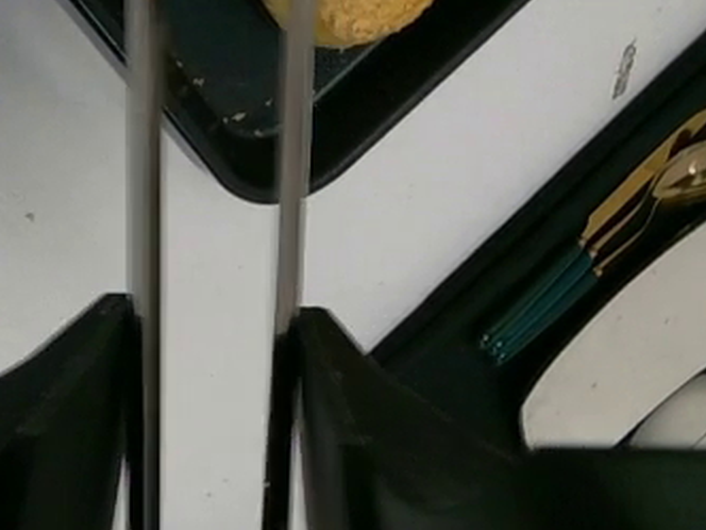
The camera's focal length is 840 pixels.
What's the camera depth reading for pixel 351,382? Give it in inches. Format: JSON
Answer:
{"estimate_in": 4.1}
Compare the depth of pixel 530,375 and pixel 488,218; which is closer to the camera? Format: JSON
Answer:
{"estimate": "pixel 488,218"}
Which is at a greater distance from the camera, pixel 324,337 or pixel 11,262? Format: JSON
Answer:
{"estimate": "pixel 11,262"}
